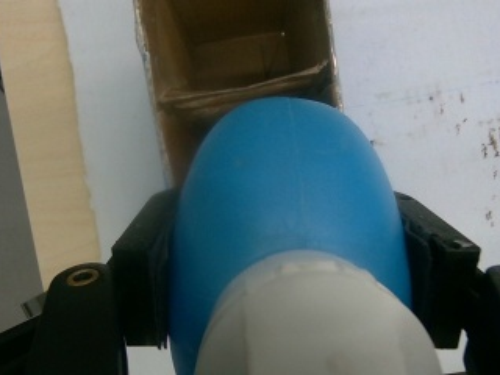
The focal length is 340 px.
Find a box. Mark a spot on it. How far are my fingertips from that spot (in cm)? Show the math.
Where the fingertips would meet: pixel (274, 210), depth ≈ 11.4 cm
Box: pixel (235, 50), depth ≈ 34.8 cm
Forward = object depth - fingertip depth = 34.8 - 11.4 = 23.4 cm
Right of the fingertips ≈ -2.0 cm
Down from the fingertips ≈ -14.9 cm
Distance = sqrt(forward^2 + right^2 + down^2) = sqrt(23.4^2 + (-2.0)^2 + (-14.9)^2) = 27.8 cm
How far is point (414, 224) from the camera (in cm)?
8.8
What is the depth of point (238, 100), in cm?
23.3
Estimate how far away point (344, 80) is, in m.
0.351
